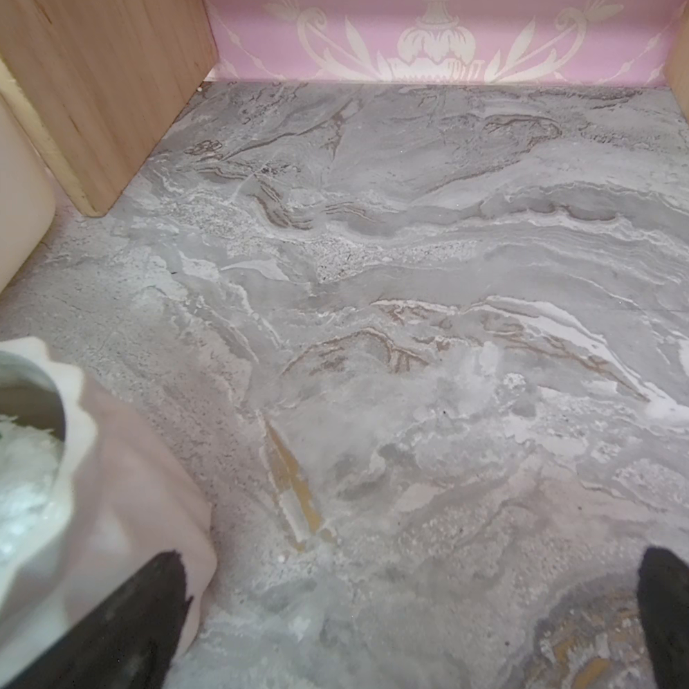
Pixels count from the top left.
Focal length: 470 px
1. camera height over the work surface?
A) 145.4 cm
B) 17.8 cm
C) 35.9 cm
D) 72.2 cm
B
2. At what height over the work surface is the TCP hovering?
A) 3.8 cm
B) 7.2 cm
B
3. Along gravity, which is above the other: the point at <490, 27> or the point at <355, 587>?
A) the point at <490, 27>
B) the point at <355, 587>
A
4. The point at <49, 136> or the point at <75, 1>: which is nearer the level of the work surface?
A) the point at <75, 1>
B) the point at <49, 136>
B
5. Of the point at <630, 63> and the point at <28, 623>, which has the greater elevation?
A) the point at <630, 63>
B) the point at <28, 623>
B
